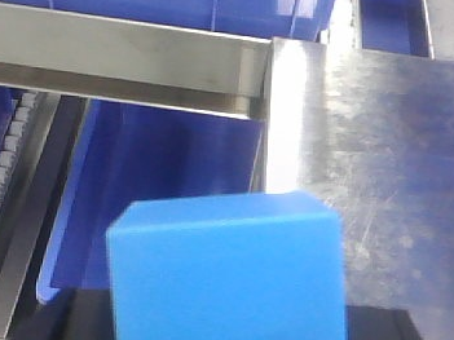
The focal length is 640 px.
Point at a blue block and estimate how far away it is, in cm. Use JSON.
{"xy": [228, 290], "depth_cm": 9.4}
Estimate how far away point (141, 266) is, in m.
0.091
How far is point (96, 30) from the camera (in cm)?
54.2
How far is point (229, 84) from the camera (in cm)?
58.7
